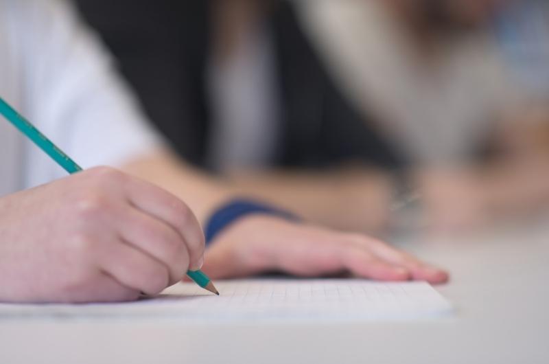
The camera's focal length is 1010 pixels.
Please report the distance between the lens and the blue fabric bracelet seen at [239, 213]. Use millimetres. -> 680 mm.
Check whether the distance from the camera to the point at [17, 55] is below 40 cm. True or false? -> False.
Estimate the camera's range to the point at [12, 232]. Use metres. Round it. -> 0.49 m.
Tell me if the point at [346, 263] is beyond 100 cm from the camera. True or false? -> False.
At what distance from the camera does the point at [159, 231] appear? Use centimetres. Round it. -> 49 cm.
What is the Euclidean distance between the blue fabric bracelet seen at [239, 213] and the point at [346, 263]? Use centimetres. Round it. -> 10 cm.
